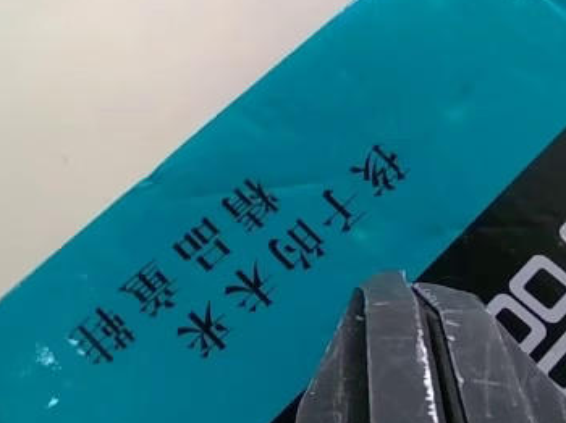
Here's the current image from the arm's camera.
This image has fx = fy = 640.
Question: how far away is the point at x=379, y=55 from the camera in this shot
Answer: 0.135 metres.

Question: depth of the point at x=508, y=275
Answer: 0.112 metres.

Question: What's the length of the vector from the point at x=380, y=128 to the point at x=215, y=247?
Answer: 0.040 metres.

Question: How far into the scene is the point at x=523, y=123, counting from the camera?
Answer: 0.125 metres.

